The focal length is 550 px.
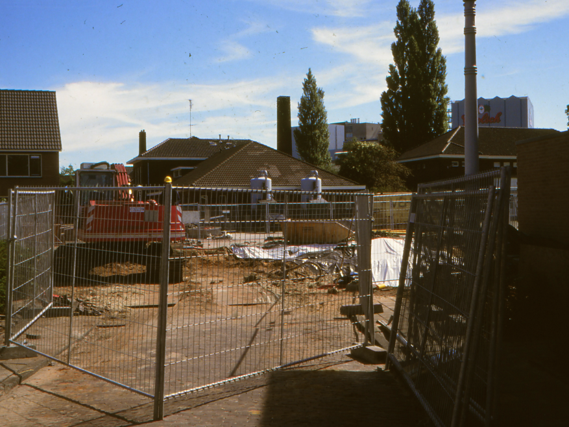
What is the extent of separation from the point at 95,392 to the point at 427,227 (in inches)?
143

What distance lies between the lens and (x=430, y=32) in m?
52.5

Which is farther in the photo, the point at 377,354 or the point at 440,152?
the point at 440,152

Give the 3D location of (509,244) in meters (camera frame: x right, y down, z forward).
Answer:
(3.93, 0.54, 9.45)

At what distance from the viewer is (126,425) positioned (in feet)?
14.8

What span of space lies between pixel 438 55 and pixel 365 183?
17919 millimetres

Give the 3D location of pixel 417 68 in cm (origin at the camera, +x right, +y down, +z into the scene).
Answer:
(1274, -1389, 5201)

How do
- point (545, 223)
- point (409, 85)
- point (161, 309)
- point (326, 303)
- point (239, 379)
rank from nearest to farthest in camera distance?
point (161, 309)
point (239, 379)
point (326, 303)
point (545, 223)
point (409, 85)

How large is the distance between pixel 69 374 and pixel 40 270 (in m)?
1.51

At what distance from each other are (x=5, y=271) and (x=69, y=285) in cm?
375

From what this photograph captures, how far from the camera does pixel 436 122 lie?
173 feet

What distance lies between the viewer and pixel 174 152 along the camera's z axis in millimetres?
55825

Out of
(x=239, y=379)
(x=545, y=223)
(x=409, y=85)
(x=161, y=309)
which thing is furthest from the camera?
(x=409, y=85)

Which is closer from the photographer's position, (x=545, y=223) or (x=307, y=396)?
(x=307, y=396)

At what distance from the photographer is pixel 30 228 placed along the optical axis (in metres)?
6.71

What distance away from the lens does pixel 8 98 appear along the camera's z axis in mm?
36462

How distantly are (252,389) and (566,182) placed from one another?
7.63 metres

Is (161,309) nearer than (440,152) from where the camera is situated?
Yes

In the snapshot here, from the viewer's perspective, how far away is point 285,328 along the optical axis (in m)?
7.96

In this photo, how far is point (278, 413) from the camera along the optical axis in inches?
184

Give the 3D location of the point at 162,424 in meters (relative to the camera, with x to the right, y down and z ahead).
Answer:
(-0.99, 1.72, 4.47)

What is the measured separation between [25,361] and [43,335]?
0.65 m

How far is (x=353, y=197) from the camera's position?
21.9ft
